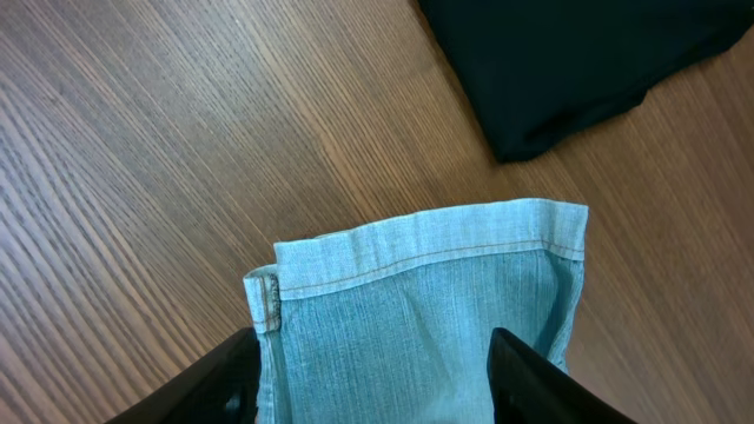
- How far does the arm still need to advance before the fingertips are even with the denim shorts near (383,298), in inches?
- ~4.2 in
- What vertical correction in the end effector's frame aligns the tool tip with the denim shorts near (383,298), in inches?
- down by 2.8 in
